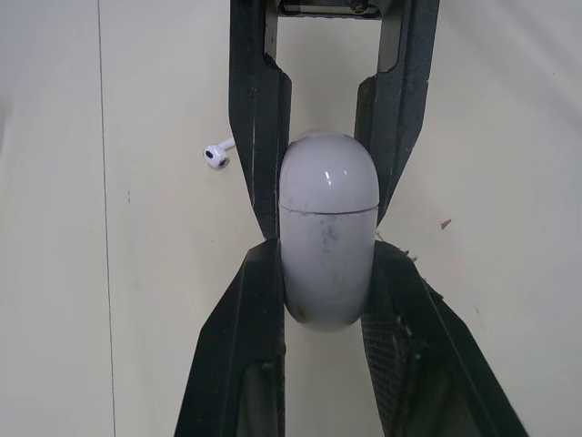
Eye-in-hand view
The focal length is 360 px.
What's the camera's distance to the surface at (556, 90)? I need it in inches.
Estimated at 7.6 in.

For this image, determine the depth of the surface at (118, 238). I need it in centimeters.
Roughly 27.3 cm from the viewpoint.

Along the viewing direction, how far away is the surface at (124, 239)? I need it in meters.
I'd estimate 0.270 m.

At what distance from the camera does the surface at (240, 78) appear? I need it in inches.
About 3.6 in from the camera.

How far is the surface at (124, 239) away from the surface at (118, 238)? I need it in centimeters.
About 0.6 cm.

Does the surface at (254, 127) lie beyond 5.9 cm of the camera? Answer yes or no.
yes

